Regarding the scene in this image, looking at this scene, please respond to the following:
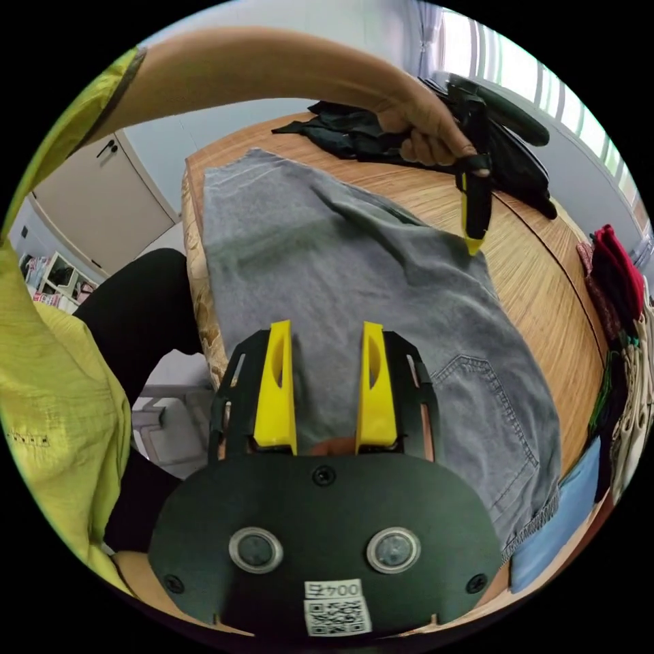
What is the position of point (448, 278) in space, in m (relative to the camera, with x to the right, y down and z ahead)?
(0.150, -0.067, 0.198)

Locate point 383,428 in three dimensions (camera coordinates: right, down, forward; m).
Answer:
(0.021, 0.035, 0.063)

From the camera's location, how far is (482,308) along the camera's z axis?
175 mm

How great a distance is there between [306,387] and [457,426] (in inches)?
6.23

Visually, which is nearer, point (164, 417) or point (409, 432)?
point (409, 432)

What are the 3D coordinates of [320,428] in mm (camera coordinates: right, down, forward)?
(-5, 87, 160)

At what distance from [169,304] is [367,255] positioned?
12.65 inches

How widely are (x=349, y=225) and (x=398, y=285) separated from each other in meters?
0.119

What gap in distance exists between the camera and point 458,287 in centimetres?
19.1

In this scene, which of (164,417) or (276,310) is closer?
(276,310)

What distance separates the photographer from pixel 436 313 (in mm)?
187

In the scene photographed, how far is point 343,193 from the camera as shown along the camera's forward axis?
27.8 centimetres

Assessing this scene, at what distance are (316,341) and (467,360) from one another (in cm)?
16.2

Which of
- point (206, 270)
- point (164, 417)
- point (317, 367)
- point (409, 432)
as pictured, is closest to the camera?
point (409, 432)

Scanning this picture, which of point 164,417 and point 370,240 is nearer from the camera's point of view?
point 370,240

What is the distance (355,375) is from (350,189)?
31.2 centimetres

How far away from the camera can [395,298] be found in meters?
0.201

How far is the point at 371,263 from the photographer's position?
0.221m

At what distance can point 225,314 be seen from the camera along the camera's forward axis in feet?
0.663

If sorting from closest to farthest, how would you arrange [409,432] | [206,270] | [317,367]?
[409,432] → [317,367] → [206,270]

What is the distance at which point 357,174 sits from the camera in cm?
31.9

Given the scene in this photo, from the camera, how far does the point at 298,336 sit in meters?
0.195
